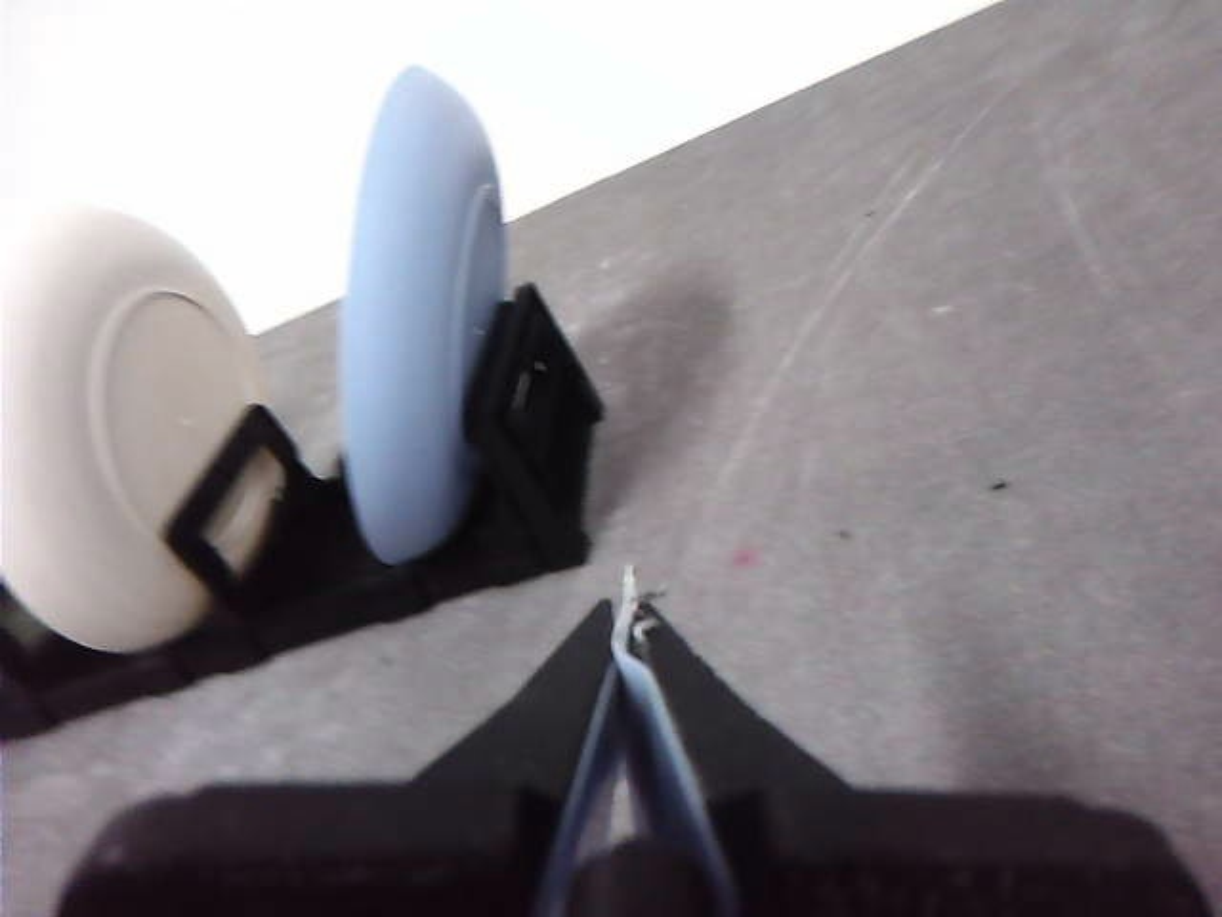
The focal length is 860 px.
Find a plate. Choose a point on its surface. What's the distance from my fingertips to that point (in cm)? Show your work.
Where the fingertips would meet: at (625, 621), depth ≈ 13.4 cm
Plate: at (426, 277), depth ≈ 29.0 cm
Forward = object depth - fingertip depth = 29.0 - 13.4 = 15.6 cm
Right of the fingertips ≈ -6.7 cm
Down from the fingertips ≈ -8.6 cm
Distance = √(forward² + right² + down²) = √(15.6² + (-6.7)² + (-8.6)²) = 19.0 cm
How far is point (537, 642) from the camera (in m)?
0.331
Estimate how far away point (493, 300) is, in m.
0.372
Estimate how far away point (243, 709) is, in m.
0.382
